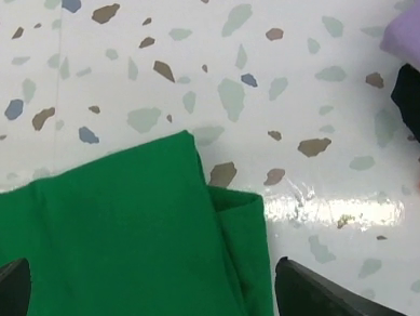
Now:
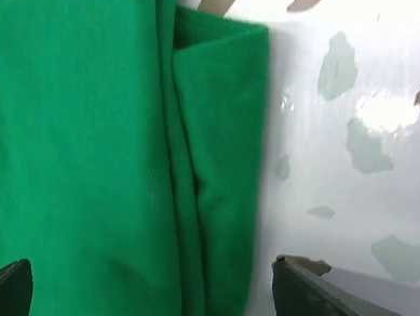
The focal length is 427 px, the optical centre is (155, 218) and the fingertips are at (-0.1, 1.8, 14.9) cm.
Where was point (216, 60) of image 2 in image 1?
[244, 215]
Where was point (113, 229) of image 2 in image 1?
out of view
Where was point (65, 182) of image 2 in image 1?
[139, 306]
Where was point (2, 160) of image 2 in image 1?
[71, 296]
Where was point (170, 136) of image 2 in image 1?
[226, 263]
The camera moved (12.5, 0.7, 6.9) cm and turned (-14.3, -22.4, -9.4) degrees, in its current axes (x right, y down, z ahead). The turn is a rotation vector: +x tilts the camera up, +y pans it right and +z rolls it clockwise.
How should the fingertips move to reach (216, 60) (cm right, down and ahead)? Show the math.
Same point in image 1: (244, 215)
Lens distortion: small
Corrected for the turn = (244, 215) rotated by (14.3, 22.4, 9.4) degrees = (461, 128)
Shift in x = 461 - 216 = 245 px
Pixels from centre = 461 - 155 = 306 px
Depth = (focal length * move right - pixels from centre * move ahead) / shift = (427 * 12.5 - 306 * 6.9) / 245 = (5337.5 - 2111.4) / 245 = 3226.1 / 245 = 13.2 cm
Right of the camera = (x - centre x) * depth / focal length = (216 - 155) * 13.2 / 427 = 1.9 cm
Down from the camera = (y - centre y) * depth / focal length = (60 - 218) * 13.2 / 427 = -4.9 cm
From the fingertips = (right, down, depth) - fingertips = (1.9, -4.9, 13.2) - (-0.1, 1.8, 14.9) = (2.0, -6.7, -1.7) cm
Between the fingers? no
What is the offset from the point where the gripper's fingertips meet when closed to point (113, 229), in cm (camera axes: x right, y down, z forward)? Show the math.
Same point in image 1: out of view, so can't triangulate
Depth by eye: about 16.0 cm
Right of the camera = (x - centre x) * depth / focal length = (113 - 155) * 16.0 / 427 = -1.6 cm
Down from the camera = (y - centre y) * depth / focal length = (229 - 218) * 16.0 / 427 = 0.4 cm
From the fingertips = (right, down, depth) - fingertips = (-1.6, 0.4, 16.0) - (-0.1, 1.8, 14.9) = (-1.5, -1.4, 1.1) cm
Between the fingers? no
